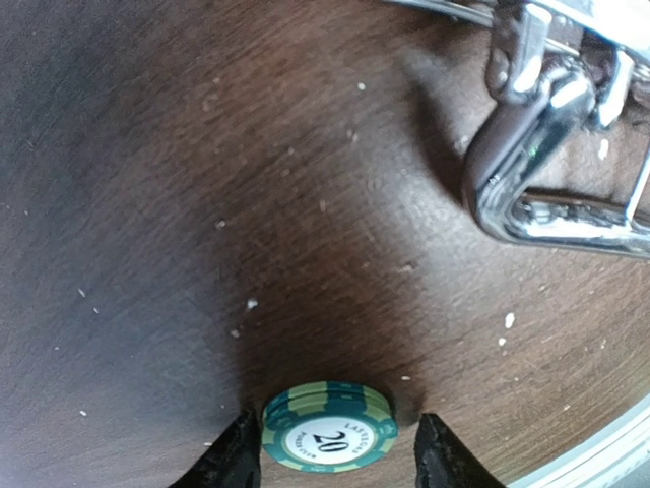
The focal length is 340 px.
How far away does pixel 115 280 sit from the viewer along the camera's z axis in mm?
69

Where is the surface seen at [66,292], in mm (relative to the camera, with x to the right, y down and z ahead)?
(-69, 10, 70)

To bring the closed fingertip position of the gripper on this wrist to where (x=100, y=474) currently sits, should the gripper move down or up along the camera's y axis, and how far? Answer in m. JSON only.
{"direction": "down", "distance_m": 0.052}

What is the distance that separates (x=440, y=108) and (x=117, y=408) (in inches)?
4.87

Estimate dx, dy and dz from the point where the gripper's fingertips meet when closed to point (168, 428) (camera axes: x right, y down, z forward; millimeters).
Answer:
(-56, 5, 1)

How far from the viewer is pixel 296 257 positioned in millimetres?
69

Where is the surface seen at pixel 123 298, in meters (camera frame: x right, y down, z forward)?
(-0.050, 0.011, 0.071)

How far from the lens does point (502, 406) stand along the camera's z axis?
0.325ft

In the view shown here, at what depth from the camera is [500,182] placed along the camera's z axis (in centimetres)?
4.7

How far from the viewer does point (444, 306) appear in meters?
0.08

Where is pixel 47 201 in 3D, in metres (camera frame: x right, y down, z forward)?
(-0.066, -0.012, 0.059)

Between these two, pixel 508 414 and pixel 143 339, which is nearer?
pixel 143 339

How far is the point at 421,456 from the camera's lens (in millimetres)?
82

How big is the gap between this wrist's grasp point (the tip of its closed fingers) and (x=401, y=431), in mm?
22

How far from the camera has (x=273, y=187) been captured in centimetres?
6.3

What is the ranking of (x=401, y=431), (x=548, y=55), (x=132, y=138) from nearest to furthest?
(x=548, y=55)
(x=132, y=138)
(x=401, y=431)

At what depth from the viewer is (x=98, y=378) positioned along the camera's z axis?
8.3 centimetres

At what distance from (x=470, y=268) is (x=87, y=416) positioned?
0.13 meters

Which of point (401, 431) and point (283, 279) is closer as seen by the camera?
point (283, 279)

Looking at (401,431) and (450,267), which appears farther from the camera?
(401,431)

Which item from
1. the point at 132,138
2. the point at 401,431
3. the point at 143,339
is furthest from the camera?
the point at 401,431

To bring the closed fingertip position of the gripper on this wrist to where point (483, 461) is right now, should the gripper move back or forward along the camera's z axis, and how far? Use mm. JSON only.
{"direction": "forward", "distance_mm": 24}

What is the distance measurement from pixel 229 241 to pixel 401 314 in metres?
0.04

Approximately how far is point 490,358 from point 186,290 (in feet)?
0.27

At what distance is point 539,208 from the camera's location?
6.0cm

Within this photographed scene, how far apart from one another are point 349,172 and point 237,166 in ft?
0.07

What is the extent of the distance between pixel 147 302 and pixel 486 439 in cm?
12.4
